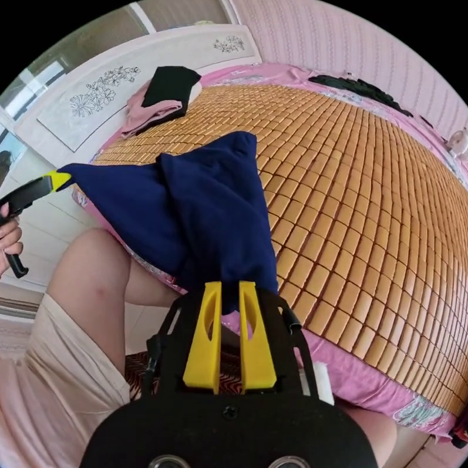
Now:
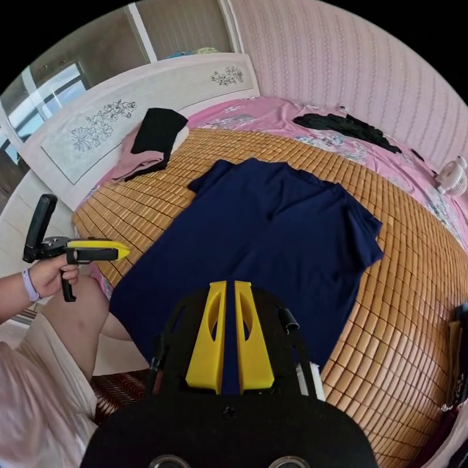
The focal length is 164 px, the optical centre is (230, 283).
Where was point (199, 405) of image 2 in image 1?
on the gripper
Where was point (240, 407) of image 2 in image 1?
on the gripper
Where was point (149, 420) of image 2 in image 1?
on the gripper
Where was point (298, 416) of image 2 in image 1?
on the gripper
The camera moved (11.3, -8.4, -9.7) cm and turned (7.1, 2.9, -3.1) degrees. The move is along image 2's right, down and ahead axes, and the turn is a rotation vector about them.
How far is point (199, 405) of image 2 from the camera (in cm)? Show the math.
In image 1: it moves with the camera, so can't triangulate
Estimated depth ≈ 4.6 cm
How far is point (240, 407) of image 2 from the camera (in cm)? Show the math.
In image 1: it moves with the camera, so can't triangulate
Estimated depth ≈ 4.5 cm
